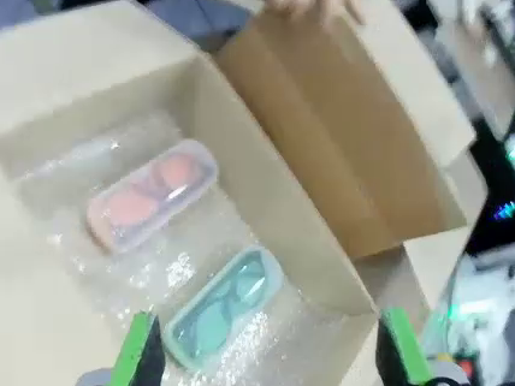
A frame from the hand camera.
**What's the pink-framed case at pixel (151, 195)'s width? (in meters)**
Approximately 0.062 m.

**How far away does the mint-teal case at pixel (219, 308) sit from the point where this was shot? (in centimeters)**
Roughly 43.3 cm.

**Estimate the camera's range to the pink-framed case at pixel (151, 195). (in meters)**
The depth is 0.443 m.

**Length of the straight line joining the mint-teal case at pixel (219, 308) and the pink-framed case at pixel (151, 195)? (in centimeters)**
Close to 13.6 cm.

